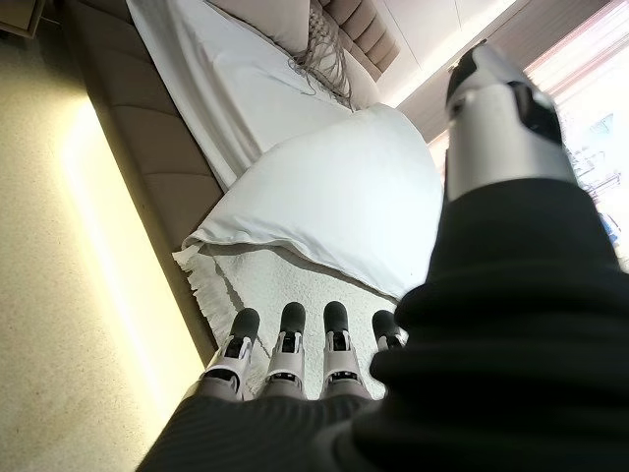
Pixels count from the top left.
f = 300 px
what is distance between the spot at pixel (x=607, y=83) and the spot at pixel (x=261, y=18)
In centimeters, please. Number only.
291.9
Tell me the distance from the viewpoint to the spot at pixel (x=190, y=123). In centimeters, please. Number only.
78.7
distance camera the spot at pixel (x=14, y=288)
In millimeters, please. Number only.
567
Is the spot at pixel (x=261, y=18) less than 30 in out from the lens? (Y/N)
N
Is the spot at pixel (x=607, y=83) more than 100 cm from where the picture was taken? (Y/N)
Y
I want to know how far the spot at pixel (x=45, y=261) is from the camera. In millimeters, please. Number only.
628
